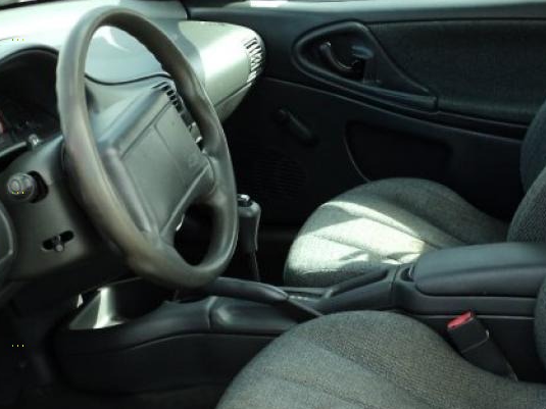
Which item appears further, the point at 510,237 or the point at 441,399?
the point at 510,237

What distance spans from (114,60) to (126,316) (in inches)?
21.9

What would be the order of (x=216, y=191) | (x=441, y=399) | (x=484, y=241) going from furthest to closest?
(x=484, y=241), (x=216, y=191), (x=441, y=399)

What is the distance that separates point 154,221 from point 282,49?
142 centimetres

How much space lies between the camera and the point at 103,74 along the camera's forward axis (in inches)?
80.5

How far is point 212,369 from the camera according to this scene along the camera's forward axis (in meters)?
2.08

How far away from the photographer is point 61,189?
1704mm

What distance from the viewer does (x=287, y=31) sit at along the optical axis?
3.00m

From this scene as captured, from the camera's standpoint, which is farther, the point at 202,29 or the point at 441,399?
the point at 202,29

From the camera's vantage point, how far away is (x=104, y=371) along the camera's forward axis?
2087 millimetres

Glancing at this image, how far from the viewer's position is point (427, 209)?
8.23 ft

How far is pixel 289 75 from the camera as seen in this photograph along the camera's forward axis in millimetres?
3010

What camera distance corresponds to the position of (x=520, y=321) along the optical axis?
183 cm

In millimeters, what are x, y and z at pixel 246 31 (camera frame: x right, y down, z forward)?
(-73, -483, 2947)

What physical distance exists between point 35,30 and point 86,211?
2.30 ft

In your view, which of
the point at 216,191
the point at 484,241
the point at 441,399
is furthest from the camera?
the point at 484,241

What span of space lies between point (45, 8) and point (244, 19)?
666 millimetres

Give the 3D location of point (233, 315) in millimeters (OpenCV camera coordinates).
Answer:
(-77, 216, 2040)

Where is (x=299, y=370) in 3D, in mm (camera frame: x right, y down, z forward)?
(42, 263, 1657)

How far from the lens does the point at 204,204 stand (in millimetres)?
1981

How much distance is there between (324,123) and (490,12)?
0.56 meters

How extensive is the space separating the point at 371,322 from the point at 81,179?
0.57 m
